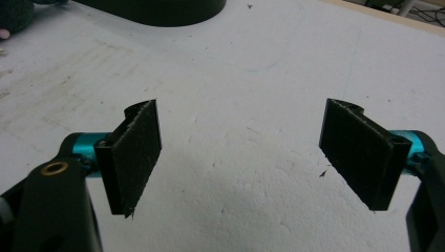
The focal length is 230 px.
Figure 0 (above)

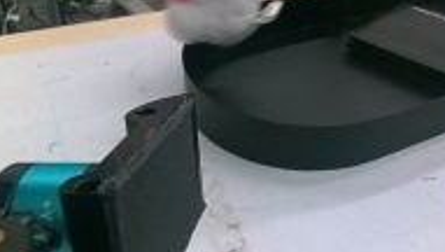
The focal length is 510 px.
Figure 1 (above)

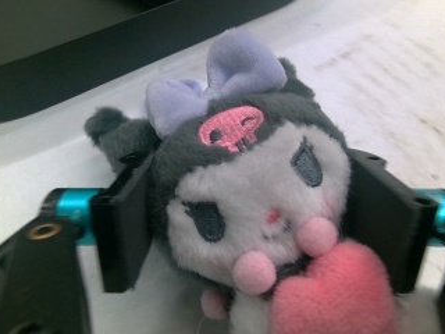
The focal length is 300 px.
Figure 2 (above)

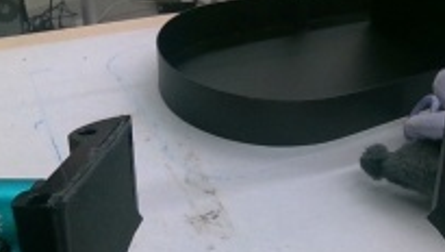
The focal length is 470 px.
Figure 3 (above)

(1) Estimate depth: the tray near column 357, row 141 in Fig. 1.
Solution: 26.0 centimeters
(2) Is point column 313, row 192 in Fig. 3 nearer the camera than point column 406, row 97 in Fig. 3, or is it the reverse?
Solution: Point column 313, row 192 in Fig. 3
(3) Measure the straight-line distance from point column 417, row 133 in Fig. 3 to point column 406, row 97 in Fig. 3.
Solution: 6.6 centimeters
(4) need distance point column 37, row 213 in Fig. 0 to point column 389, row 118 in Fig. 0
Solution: 23.9 centimeters
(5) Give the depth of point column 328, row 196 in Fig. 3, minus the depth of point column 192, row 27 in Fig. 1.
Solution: -7.7 centimeters
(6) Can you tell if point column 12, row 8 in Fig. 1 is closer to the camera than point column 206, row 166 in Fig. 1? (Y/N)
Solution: N
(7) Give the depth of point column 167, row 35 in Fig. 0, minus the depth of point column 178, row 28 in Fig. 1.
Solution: -6.1 centimeters
